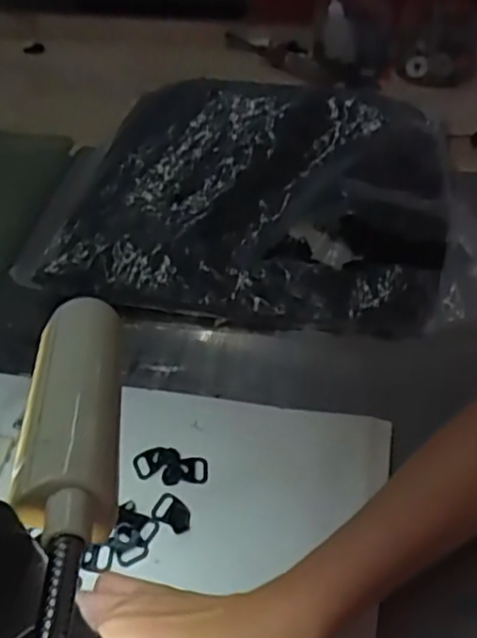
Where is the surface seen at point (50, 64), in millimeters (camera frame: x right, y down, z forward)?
(-197, -268, 718)

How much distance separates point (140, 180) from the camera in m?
0.496

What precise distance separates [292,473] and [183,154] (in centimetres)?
25.6

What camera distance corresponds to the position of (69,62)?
2.345 feet

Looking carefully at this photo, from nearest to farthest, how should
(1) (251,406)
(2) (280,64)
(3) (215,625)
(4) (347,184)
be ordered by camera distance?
(3) (215,625)
(1) (251,406)
(4) (347,184)
(2) (280,64)

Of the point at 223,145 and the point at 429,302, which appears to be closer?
the point at 429,302

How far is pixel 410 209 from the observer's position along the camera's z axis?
455 millimetres

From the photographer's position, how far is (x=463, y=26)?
0.701 m

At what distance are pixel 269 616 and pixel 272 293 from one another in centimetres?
21.7

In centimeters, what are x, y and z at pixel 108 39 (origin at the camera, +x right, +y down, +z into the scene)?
(-13.8, -29.7, 72.1)

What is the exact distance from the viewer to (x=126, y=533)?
1.184 feet

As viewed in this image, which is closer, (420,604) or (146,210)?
(420,604)

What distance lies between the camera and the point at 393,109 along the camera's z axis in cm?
56.8

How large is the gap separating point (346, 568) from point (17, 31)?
71.2 cm

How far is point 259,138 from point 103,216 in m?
0.137

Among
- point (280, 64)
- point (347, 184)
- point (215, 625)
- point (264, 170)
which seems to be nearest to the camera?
point (215, 625)

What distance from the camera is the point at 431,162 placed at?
0.534m

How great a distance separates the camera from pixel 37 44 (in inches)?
29.13

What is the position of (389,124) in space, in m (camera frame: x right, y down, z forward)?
(0.124, -0.158, 0.540)

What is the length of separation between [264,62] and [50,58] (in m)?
0.229

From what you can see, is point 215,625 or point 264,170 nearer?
point 215,625

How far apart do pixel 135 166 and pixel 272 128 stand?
113 mm

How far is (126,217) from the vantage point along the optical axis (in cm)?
48.2
